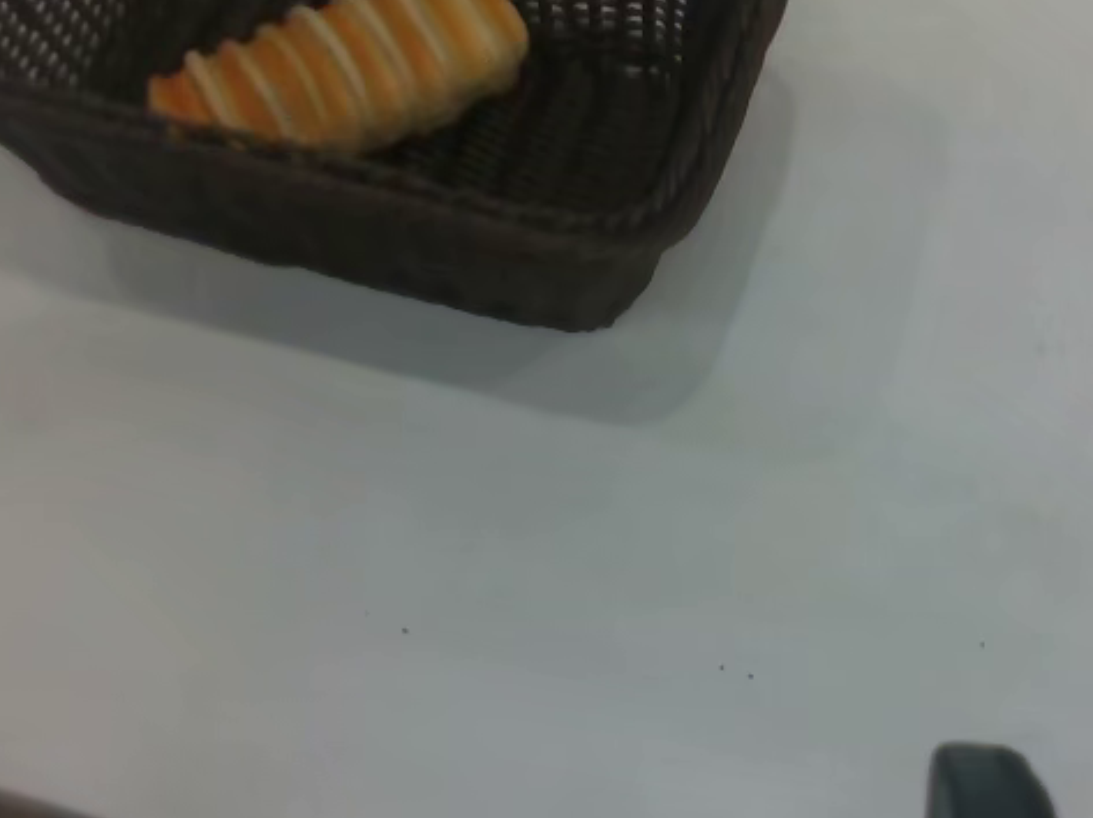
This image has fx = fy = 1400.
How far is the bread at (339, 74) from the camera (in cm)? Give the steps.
Actual size ≈ 5.6 cm
Edges: (317, 10), (366, 148)
Apparent size = √((366 - 317)² + (148 - 10)²) = 146 px
Depth = focal length × actual size / apparent size = 1400 × 5.6 / 146 = 53.7 cm
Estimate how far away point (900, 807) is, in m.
0.441
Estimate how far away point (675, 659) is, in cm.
46.7
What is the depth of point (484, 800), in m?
0.442
